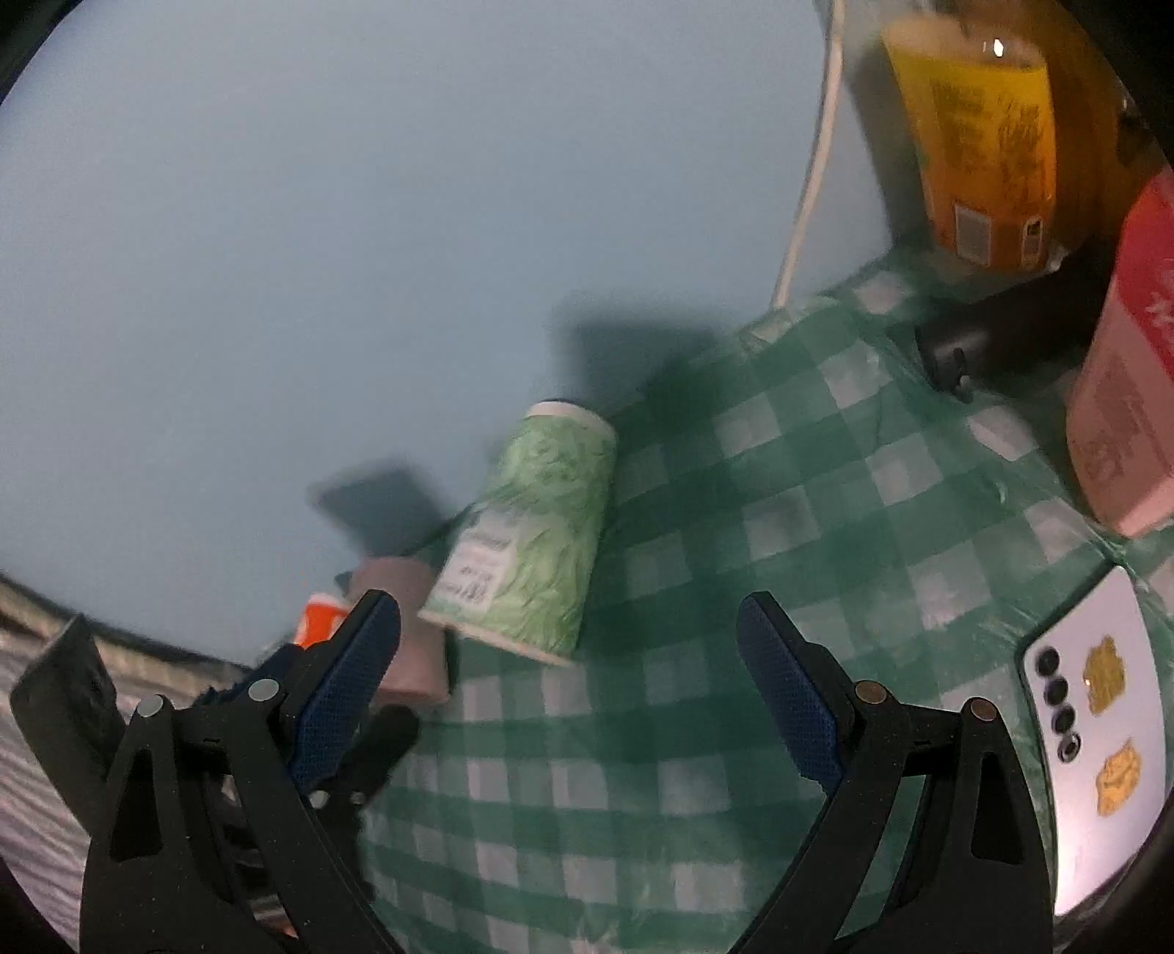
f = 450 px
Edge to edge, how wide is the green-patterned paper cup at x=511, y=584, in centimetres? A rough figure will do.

approximately 7 centimetres

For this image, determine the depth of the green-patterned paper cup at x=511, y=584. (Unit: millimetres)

approximately 202 millimetres

